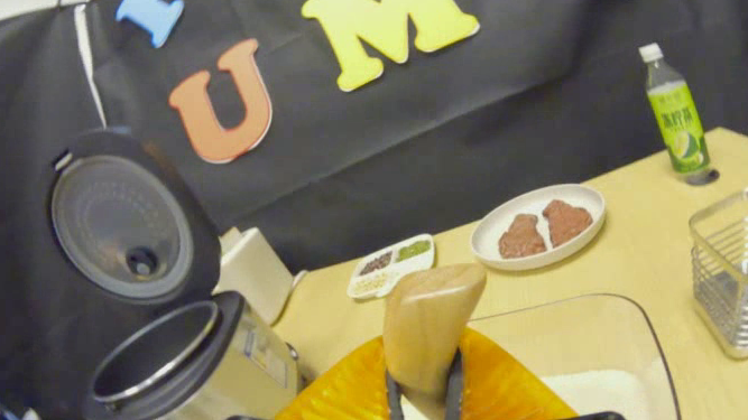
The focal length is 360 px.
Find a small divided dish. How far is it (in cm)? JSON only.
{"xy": [389, 267], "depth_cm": 58.9}
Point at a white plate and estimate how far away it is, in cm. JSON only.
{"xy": [538, 226], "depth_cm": 51.3}
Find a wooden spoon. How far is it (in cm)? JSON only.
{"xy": [430, 323], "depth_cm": 8.9}
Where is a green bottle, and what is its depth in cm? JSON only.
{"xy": [674, 114], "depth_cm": 37.3}
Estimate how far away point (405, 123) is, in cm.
76.3
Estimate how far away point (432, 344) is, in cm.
9.0
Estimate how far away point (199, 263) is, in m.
0.324
